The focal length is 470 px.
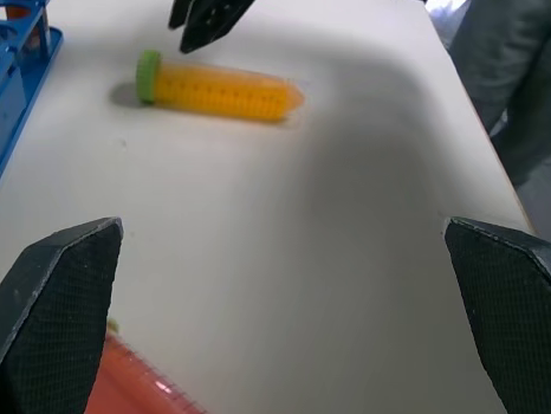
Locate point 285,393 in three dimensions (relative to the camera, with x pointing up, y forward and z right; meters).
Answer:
(-0.072, 0.183, 0.004)

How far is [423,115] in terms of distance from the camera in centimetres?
37.8

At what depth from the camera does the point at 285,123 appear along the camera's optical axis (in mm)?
329

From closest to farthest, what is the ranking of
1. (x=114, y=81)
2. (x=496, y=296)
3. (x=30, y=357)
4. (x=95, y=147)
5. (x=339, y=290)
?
(x=30, y=357)
(x=496, y=296)
(x=339, y=290)
(x=95, y=147)
(x=114, y=81)

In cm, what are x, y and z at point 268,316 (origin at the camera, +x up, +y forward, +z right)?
(-4.8, 20.9, -0.3)

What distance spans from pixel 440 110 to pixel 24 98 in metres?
0.31

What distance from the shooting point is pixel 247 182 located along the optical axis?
276 mm

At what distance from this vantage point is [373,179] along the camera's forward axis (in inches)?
11.80

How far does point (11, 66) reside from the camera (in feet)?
0.86

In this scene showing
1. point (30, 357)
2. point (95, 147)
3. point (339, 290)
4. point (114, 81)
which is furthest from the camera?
point (114, 81)

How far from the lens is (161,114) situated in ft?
1.03

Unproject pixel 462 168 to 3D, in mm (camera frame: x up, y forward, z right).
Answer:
(26, 328, 127)

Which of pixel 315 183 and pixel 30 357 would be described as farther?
pixel 315 183

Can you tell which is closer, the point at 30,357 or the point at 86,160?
the point at 30,357

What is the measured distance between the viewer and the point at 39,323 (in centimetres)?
6.3

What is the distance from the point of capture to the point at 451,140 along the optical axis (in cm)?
35.5

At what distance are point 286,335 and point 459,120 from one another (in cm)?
25.9

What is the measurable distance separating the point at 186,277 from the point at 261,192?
7.6 cm

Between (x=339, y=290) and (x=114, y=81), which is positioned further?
(x=114, y=81)

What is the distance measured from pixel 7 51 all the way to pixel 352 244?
0.23m

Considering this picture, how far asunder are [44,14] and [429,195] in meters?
0.30

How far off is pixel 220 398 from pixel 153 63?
0.717 ft

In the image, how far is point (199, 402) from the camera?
0.17m
